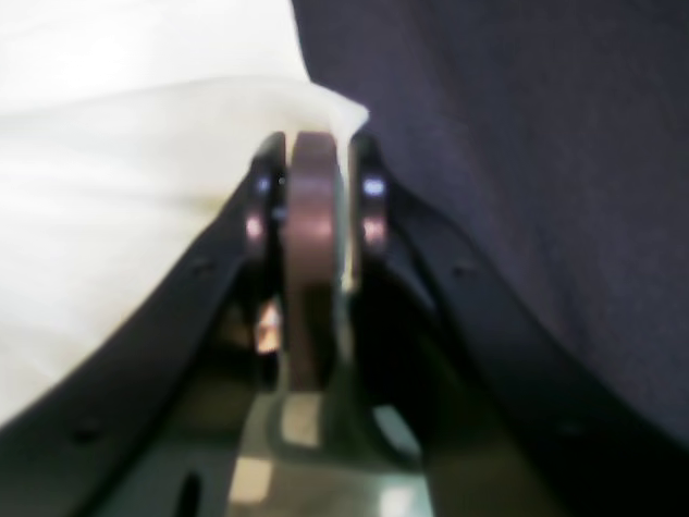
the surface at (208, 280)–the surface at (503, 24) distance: 140 mm
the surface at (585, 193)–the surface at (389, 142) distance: 60 mm
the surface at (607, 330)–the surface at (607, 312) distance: 5 mm
